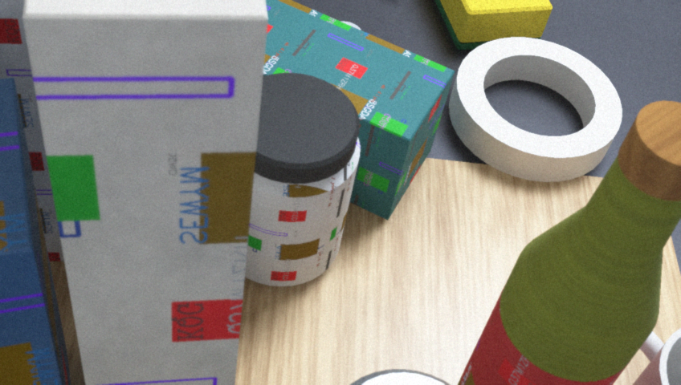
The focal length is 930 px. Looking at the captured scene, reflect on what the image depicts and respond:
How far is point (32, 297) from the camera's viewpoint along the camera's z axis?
306 millimetres

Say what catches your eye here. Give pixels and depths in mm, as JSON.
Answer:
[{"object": "jar", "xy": [300, 179], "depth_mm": 451}]

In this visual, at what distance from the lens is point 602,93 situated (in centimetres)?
62.7

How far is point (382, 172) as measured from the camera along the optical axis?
0.537 meters

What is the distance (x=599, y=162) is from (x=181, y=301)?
0.376 m

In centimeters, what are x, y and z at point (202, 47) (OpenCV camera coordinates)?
(-3.4, -3.6, 23.2)

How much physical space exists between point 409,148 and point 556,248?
17.5 centimetres

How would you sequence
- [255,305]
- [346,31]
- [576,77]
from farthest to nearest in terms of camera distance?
[576,77]
[346,31]
[255,305]

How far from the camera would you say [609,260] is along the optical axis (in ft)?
1.113

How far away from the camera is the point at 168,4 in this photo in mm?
226

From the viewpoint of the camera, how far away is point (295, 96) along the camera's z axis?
0.473 metres

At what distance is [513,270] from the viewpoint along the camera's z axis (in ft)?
1.259

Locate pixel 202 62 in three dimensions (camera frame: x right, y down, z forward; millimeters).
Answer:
(-35, -33, 236)

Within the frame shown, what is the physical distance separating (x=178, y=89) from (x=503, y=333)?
0.203m

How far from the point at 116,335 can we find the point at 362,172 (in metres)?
0.240

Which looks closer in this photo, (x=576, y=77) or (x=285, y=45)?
(x=285, y=45)

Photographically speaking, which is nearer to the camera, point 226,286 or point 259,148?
point 226,286

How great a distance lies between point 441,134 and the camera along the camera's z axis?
2.027 feet
